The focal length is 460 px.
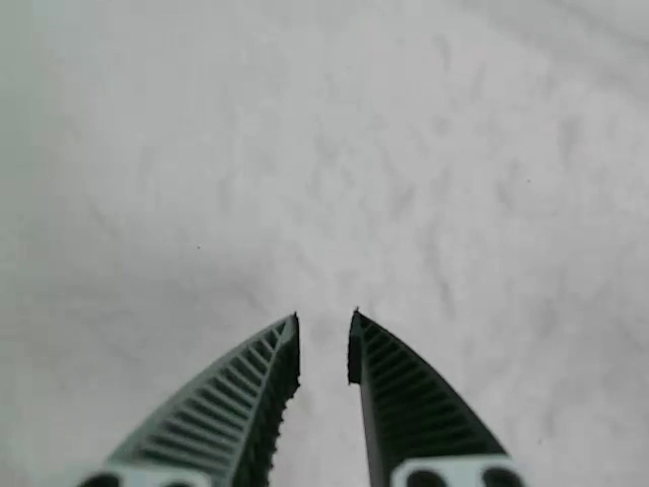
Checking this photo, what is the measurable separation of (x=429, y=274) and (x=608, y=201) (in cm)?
7.1

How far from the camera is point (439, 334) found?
0.562 feet

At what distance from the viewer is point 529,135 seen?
17.1 centimetres

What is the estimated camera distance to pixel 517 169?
171 mm

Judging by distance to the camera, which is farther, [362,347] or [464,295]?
[464,295]

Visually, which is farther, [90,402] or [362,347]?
[90,402]

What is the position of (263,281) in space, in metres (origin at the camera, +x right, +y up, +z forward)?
(-0.024, -0.014, 0.175)

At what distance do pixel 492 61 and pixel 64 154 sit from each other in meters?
0.168

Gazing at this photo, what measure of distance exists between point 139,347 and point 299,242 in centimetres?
7.4

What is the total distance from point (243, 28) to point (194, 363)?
0.427 ft

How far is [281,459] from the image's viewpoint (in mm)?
173

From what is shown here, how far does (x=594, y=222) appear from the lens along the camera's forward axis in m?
0.170

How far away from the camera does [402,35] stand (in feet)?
0.573

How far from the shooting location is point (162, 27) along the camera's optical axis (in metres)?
0.179

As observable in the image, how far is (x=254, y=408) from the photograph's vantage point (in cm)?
9.4

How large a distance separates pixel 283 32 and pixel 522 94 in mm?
94

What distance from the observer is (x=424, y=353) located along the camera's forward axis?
0.171 metres

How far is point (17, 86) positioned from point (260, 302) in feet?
0.423

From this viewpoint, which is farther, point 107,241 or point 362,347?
point 107,241

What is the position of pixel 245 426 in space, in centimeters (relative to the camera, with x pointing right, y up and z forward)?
(-1.6, -3.5, 8.9)

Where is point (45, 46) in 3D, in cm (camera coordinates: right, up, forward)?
(-11.1, 7.8, 18.1)
